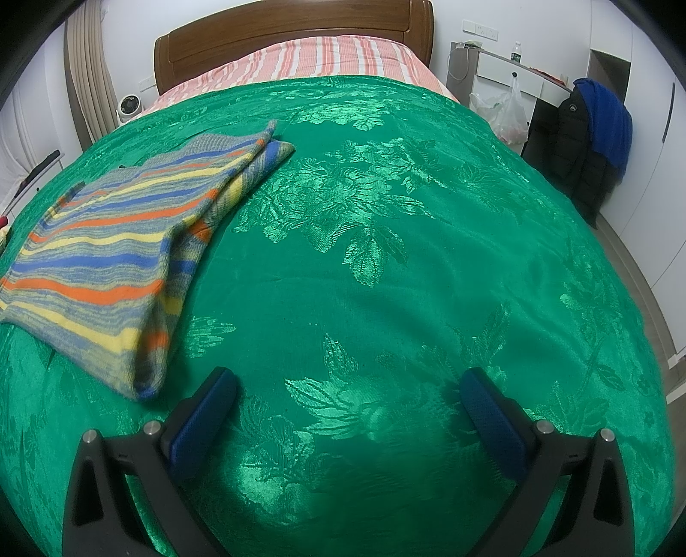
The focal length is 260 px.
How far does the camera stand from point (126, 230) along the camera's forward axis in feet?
0.498

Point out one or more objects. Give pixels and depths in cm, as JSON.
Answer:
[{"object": "green bedspread", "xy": [386, 256], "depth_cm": 13.5}]

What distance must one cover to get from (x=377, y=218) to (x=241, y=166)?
118 millimetres

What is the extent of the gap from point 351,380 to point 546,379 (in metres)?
0.089

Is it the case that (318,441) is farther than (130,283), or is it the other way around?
(130,283)

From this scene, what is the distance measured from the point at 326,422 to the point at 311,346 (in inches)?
1.25

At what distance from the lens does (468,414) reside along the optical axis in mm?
90

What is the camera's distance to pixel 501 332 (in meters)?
0.106

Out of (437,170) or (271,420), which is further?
(437,170)

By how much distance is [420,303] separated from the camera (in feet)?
0.384

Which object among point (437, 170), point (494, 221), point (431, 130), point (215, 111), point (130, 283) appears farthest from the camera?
point (215, 111)

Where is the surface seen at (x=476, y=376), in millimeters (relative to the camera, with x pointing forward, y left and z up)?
(87, -48, -31)

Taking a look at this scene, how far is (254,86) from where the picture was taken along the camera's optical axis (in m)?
0.602

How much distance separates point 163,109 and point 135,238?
100.5cm

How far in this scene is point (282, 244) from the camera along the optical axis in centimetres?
14.5

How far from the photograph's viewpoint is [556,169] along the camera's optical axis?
1.027 meters

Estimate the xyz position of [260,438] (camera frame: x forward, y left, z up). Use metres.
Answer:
(0.086, 0.034, -0.055)

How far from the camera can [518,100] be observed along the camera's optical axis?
35.23 inches
